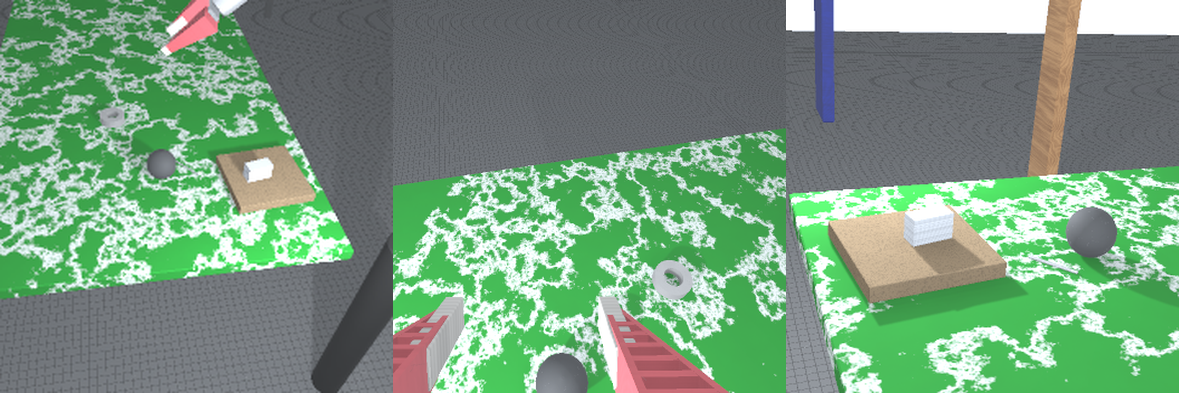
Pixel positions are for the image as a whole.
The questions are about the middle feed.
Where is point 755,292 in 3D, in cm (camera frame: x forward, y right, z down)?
(53.2, 27.8, 16.3)

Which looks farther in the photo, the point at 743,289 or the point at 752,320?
the point at 743,289

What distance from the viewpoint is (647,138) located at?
1.80m

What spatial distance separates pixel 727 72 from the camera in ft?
8.02

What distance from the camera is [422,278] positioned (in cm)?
47.3

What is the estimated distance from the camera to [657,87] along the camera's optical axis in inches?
86.40

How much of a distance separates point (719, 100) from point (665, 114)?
454 millimetres

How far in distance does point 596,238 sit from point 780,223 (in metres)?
0.38

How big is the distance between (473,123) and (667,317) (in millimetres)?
1615

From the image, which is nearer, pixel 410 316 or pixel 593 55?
pixel 410 316

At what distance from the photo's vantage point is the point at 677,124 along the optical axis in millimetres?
1926

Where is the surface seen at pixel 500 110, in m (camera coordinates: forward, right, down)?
(1.844, -0.560, -0.544)

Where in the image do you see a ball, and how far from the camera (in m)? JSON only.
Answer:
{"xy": [562, 383], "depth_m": 0.351}

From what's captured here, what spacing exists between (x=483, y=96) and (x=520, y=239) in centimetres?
166.1

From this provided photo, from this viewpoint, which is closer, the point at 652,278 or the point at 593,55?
the point at 652,278

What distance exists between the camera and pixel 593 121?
186.3cm

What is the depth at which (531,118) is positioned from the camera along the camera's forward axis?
1.82 m

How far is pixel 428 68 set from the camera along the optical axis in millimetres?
2076
